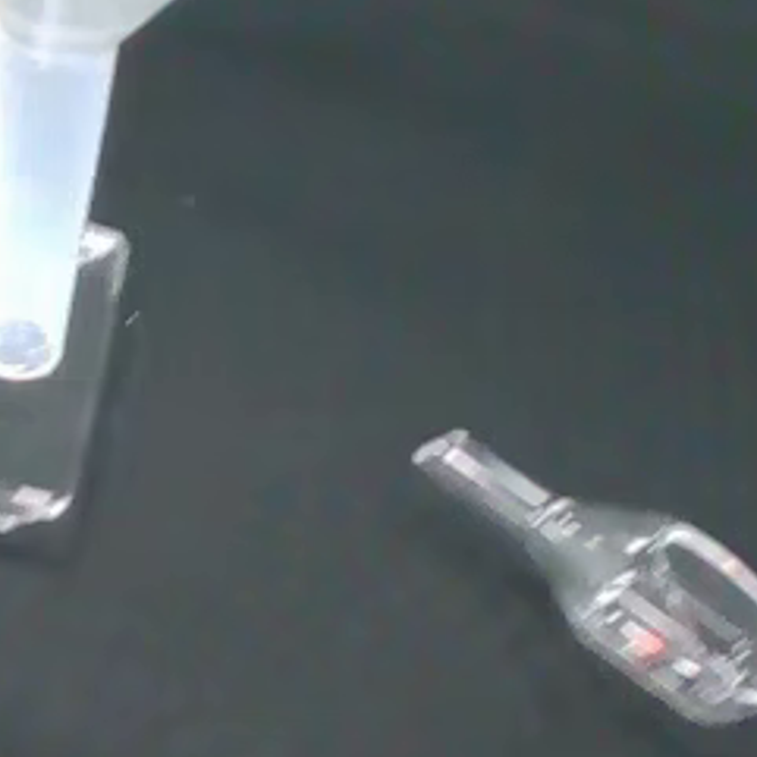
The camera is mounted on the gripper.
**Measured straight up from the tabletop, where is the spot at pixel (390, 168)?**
0.0 centimeters.

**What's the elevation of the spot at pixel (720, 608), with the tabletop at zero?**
1.7 centimeters.

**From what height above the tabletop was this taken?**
34.8 centimeters.

